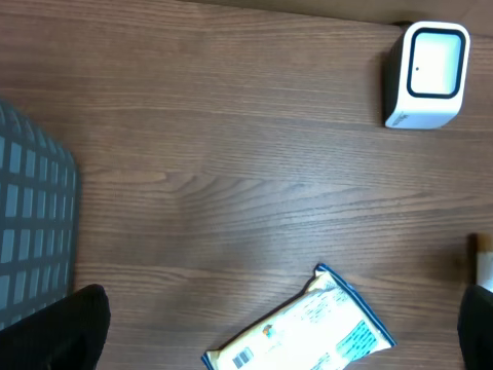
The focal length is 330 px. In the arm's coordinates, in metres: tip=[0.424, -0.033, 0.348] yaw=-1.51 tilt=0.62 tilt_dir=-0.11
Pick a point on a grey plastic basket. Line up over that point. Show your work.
Grey plastic basket: at (12, 169)
Going straight down, the gripper lands at: (244, 251)
Offset right in the image ≈ -0.193 m
Offset up in the image ≈ 0.070 m
Image right, in the arm's axes = (cos(yaw), sin(yaw)) = (cos(-1.51), sin(-1.51)) = (0.061, -0.998)
Image up, in the arm's axes = (-sin(yaw), cos(yaw)) = (0.998, 0.061)
Move = offset right × image right + offset up × image up = -0.193 × (0.061, -0.998) + 0.070 × (0.998, 0.061) = (0.058, 0.197) m
Goal = tip + move = (0.424, -0.033) + (0.058, 0.197) = (0.482, 0.164) m
Length of the move = √(0.058² + 0.197²) = 0.205 m
Already lined up (within 0.02 m)? 0.205 ≥ 0.02, so no
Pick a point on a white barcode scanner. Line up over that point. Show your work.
White barcode scanner: at (425, 66)
Going straight down, the gripper lands at: (244, 251)
Offset right in the image ≈ 0.219 m
Offset up in the image ≈ 0.233 m
Image right, in the arm's axes = (cos(yaw), sin(yaw)) = (cos(-1.51), sin(-1.51)) = (0.061, -0.998)
Image up, in the arm's axes = (-sin(yaw), cos(yaw)) = (0.998, 0.061)
Move = offset right × image right + offset up × image up = 0.219 × (0.061, -0.998) + 0.233 × (0.998, 0.061) = (0.246, -0.204) m
Goal = tip + move = (0.424, -0.033) + (0.246, -0.204) = (0.670, -0.237) m
Length of the move = √(0.246² + (-0.204)²) = 0.320 m
Already lined up (within 0.02 m)? 0.320 ≥ 0.02, so no
